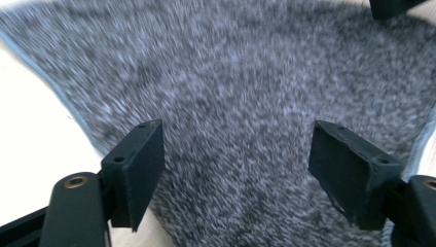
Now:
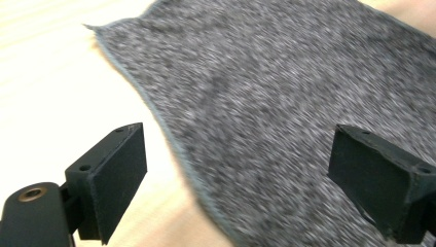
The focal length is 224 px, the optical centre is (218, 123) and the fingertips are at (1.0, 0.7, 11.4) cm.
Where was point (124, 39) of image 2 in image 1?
[35, 25]
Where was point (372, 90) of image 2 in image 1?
[316, 74]
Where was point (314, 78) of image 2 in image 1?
[255, 65]
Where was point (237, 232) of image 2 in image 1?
out of view
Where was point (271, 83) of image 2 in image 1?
[209, 72]
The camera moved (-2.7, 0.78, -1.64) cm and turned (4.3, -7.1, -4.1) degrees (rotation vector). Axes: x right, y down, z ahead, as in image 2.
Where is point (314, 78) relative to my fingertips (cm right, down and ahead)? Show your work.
In image 1: (255, 65)
Lens distortion: small
With the camera's turn undone = (255, 65) rotated by (-4.3, 7.1, 4.1) degrees = (287, 85)
Shift in x = 287 − 314 = -27 px
Pixels from centre = 287 − 218 = 69 px
Depth = (focal length × move right − pixels from centre × move ahead) ÷ shift = (224 × (-2.7) − 69 × (-1.64)) ÷ (-27) = (-604.8 − (-113.16)) ÷ (-27) = -491.64 ÷ (-27) = 18.2 cm
Right of the camera = (x − centre x) × depth ÷ focal length = (314 − 218) × 18.2 ÷ 224 = 7.8 cm
Down from the camera = (y − centre y) × depth ÷ focal length = (78 − 123) × 18.2 ÷ 224 = -3.7 cm
From the fingertips = (right, down, depth) − fingertips = (7.8, -3.7, 18.2) − (1.0, 0.7, 11.4) = (6.8, -4.4, 6.8) cm
Between the fingers? no
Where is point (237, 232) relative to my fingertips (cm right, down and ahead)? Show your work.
In image 1: out of view, so can't triangulate
Depth ≈ 12.1 cm
Right of the camera = (x − centre x) × depth ÷ focal length = (237 − 218) × 12.1 ÷ 224 = 1.0 cm
Down from the camera = (y − centre y) × depth ÷ focal length = (232 − 123) × 12.1 ÷ 224 = 5.9 cm
From the fingertips = (right, down, depth) − fingertips = (1.0, 5.9, 12.1) − (1.0, 0.7, 11.4) = (0.0, 5.2, 0.7) cm
Between the fingers? no
